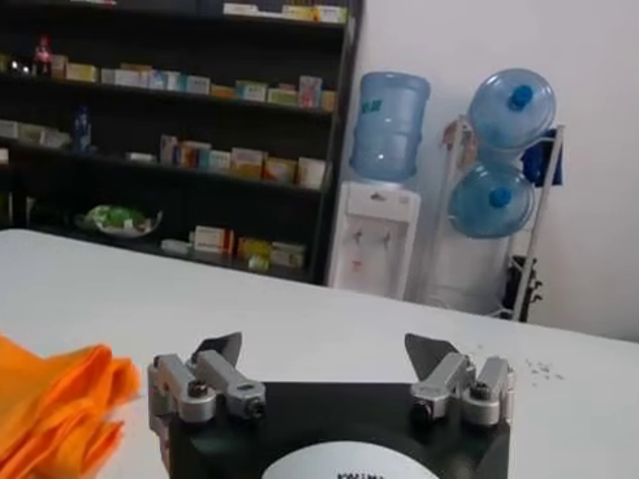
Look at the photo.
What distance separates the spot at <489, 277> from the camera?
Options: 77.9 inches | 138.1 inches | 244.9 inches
77.9 inches
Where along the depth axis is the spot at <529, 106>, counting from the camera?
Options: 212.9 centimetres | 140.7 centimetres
140.7 centimetres
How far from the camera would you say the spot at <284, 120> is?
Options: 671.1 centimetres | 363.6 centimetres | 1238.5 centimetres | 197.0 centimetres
197.0 centimetres
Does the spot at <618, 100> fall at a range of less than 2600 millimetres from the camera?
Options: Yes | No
Yes
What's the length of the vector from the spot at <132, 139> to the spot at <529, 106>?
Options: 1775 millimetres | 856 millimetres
1775 millimetres
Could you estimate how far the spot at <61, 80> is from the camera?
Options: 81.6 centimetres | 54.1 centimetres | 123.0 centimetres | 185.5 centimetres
185.5 centimetres
